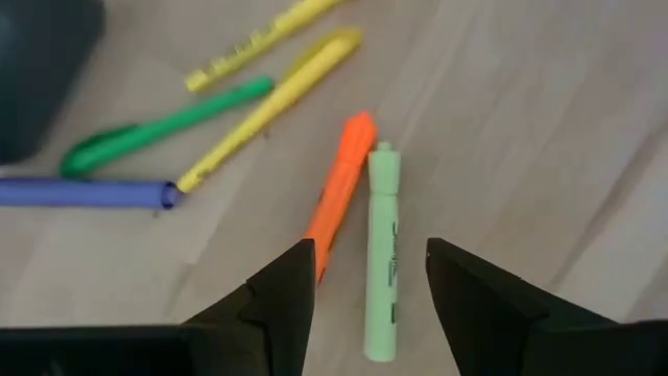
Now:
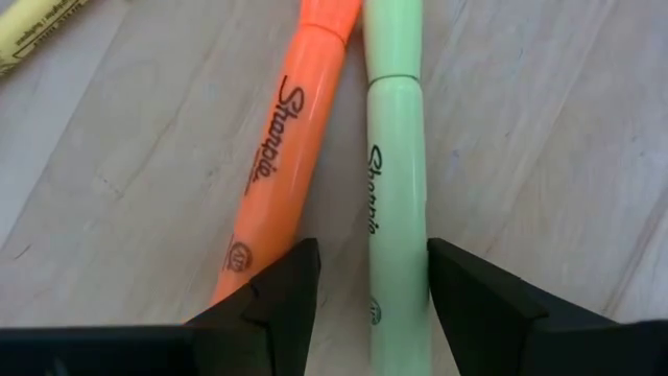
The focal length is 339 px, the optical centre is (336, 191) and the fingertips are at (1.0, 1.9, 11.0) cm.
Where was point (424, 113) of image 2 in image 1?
[399, 215]
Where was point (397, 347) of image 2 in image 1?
[378, 336]
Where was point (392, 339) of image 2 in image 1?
[375, 330]
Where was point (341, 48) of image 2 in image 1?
[357, 171]
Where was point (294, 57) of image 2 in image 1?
[330, 178]
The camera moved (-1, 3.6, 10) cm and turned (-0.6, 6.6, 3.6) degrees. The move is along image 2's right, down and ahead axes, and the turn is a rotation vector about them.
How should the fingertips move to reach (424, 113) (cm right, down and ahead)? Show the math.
Match in image 1: (399, 215)
Lens distortion: small
With the camera's turn undone = (399, 215) rotated by (0.6, -6.6, -3.6) degrees = (361, 208)
Disparity in y = 208 - 113 = 95 px
Pixels from centre = 208 - 191 = 17 px
Depth = (focal length * move down - pixels from centre * move ahead) / disparity = (339 * 3.6 - 17 * 10) / 95 = (1220.4 - 170) / 95 = 1050.4 / 95 = 11.1 cm
Right of the camera = (x - centre x) * depth / focal length = (424 - 336) * 11.1 / 339 = 2.9 cm
Down from the camera = (y - centre y) * depth / focal length = (113 - 191) * 11.1 / 339 = -2.6 cm
From the fingertips = (right, down, depth) - fingertips = (2.9, -2.6, 11.1) - (1.0, 1.9, 11.0) = (1.9, -4.5, 0.1) cm
If I closed now, would that point be between the fingertips? no
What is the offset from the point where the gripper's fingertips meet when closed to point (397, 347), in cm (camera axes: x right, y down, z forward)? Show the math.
Match in image 1: (378, 336)
Lens distortion: small
With the camera's turn undone = (378, 336) rotated by (0.6, -6.6, -3.6) degrees = (347, 329)
Disparity in x = 347 - 397 = -50 px
Pixels from centre = 347 - 336 = 11 px
Depth = (focal length * move right - pixels from centre * move ahead) / disparity = (339 * (-1) - 11 * 10) / (-50) = (-339 - 110) / (-50) = -449 / (-50) = 9.0 cm
Right of the camera = (x - centre x) * depth / focal length = (397 - 336) * 9.0 / 339 = 1.6 cm
Down from the camera = (y - centre y) * depth / focal length = (347 - 191) * 9.0 / 339 = 4.1 cm
From the fingertips = (right, down, depth) - fingertips = (1.6, 4.1, 9.0) - (1.0, 1.9, 11.0) = (0.6, 2.2, -2.0) cm
If I closed now, would that point be between the fingertips? maybe
